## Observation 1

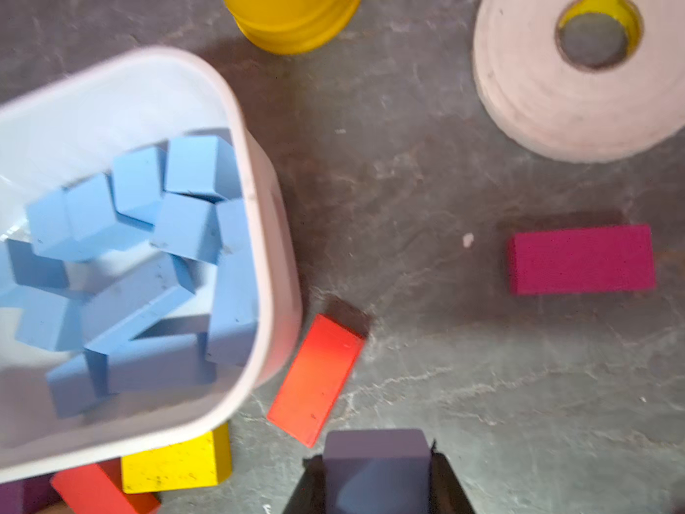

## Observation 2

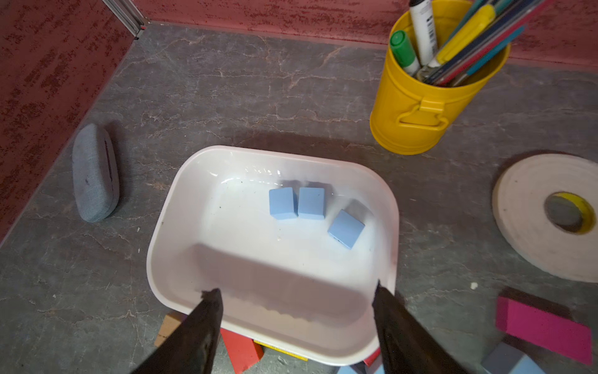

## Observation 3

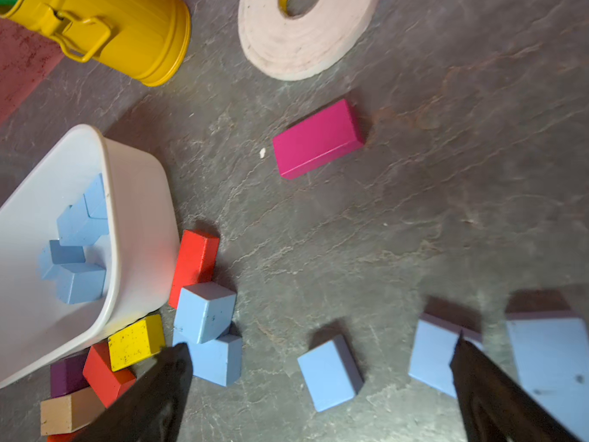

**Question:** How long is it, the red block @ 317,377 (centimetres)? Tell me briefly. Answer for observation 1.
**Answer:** around 6.0 centimetres

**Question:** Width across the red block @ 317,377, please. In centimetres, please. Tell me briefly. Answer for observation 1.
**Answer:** About 2.9 centimetres across.

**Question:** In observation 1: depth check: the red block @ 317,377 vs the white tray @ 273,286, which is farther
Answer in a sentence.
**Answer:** The red block is deeper.

